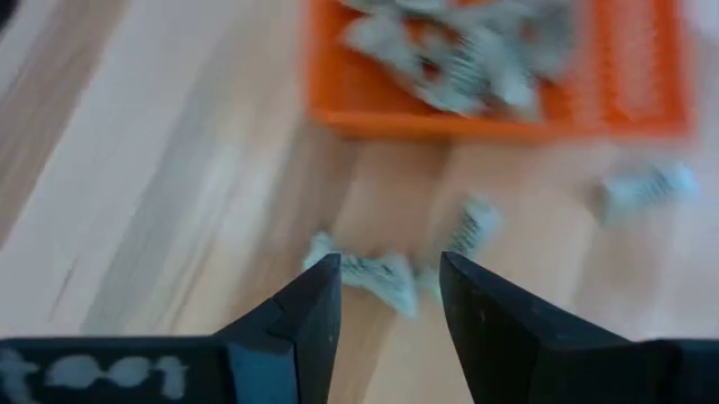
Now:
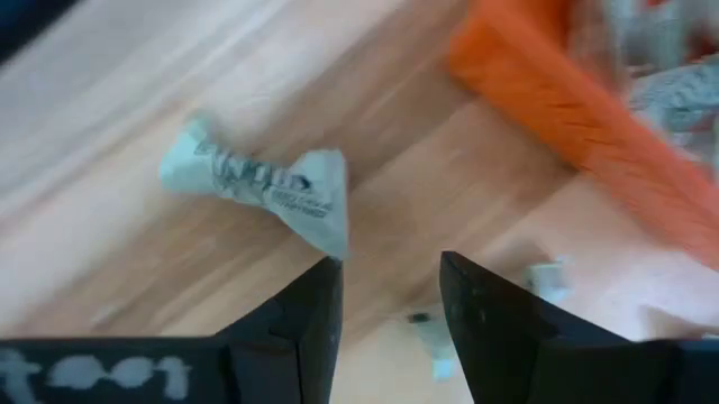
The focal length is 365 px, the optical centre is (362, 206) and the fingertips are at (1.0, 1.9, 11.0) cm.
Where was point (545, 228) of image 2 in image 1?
[458, 182]
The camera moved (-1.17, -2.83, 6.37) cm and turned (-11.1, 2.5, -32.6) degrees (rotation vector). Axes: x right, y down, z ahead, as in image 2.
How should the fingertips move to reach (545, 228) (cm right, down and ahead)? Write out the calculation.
Same point in image 1: (458, 182)
Lens distortion: small
With the camera's turn undone = (458, 182) rotated by (11.1, -2.5, 32.6) degrees = (461, 166)
Shift in x = 461 - 545 = -84 px
Pixels from centre = 461 - 362 = 99 px
Depth = (focal length * move right - pixels from centre * move ahead) / shift = (365 * (-1.17) - 99 * 6.37) / (-84) = (-427.05 - 630.63) / (-84) = -1057.68 / (-84) = 12.6 cm
Right of the camera = (x - centre x) * depth / focal length = (545 - 362) * 12.6 / 365 = 6.3 cm
Down from the camera = (y - centre y) * depth / focal length = (228 - 206) * 12.6 / 365 = 0.8 cm
Offset = (right, down, depth) - fingertips = (6.3, 0.8, 12.6) - (1.0, 1.9, 11.0) = (5.3, -1.1, 1.6) cm
Is that point where the fingertips would close? no
